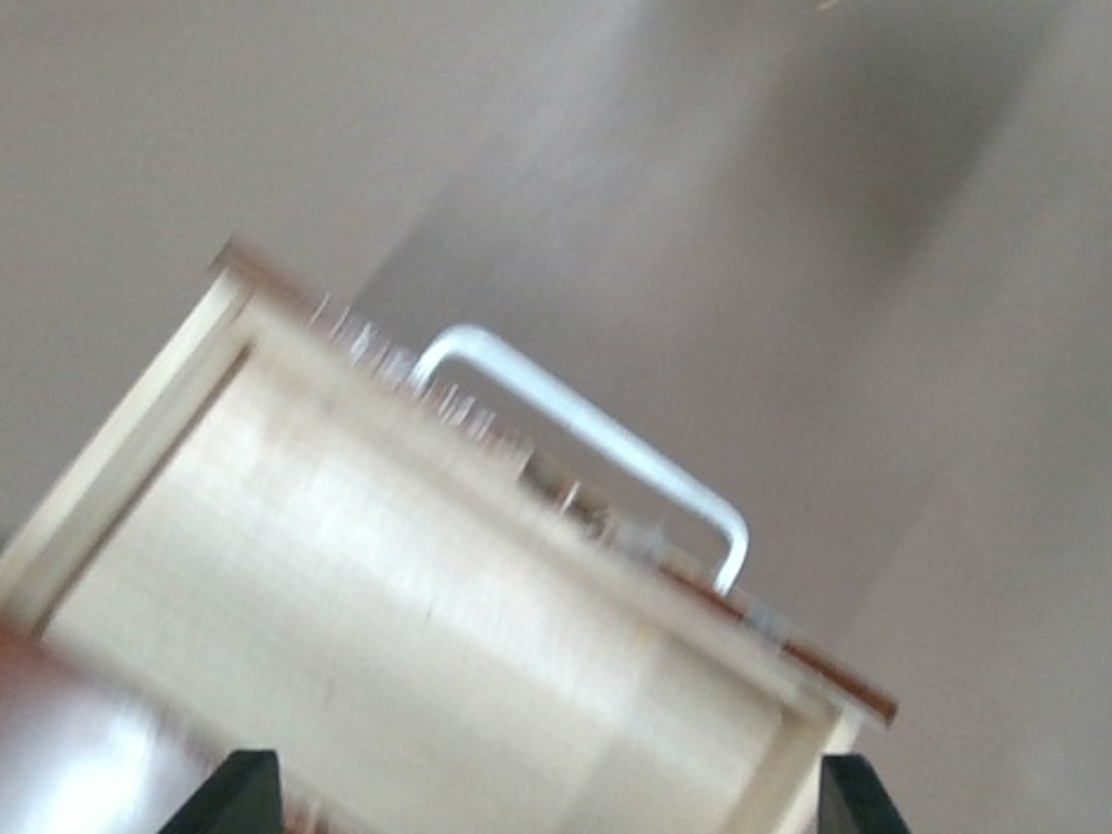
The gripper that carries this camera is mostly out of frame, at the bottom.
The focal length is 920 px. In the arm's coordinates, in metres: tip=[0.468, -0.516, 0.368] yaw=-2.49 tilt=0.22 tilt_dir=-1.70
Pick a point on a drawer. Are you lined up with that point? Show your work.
Drawer: pixel (435, 639)
Spot straight below the gripper: (501, 635)
Gap right in the image: about -0.028 m
Gap up in the image: about -0.001 m
Image right, in the arm's axes = (cos(yaw), sin(yaw)) = (cos(-2.49), sin(-2.49)) = (-0.795, -0.606)
Image up, in the arm's axes = (-sin(yaw), cos(yaw)) = (0.606, -0.795)
Move = gap right * image right + gap up * image up = -0.028 * (-0.795, -0.606) + (-0.001) * (0.606, -0.795) = (0.022, 0.018) m
Target = tip + move = (0.468, -0.516) + (0.022, 0.018) = (0.490, -0.498) m
Distance to move = sqrt(0.022^2 + 0.018^2) = 0.028 m
Lined up (within 0.02 m)? 0.028 >= 0.02, so no
